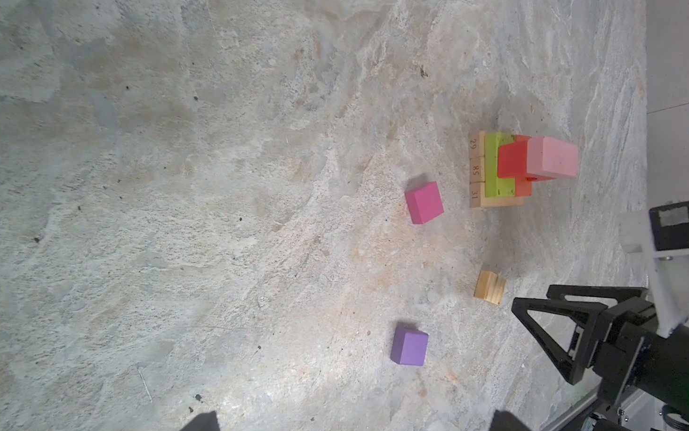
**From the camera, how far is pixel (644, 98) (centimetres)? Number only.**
55.3

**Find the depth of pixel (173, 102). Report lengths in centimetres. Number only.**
21.7

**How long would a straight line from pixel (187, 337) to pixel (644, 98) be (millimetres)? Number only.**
763

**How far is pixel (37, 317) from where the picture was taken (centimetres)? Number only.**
17.9

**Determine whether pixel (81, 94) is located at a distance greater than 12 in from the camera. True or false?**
False

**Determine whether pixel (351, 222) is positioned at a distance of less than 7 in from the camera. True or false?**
False

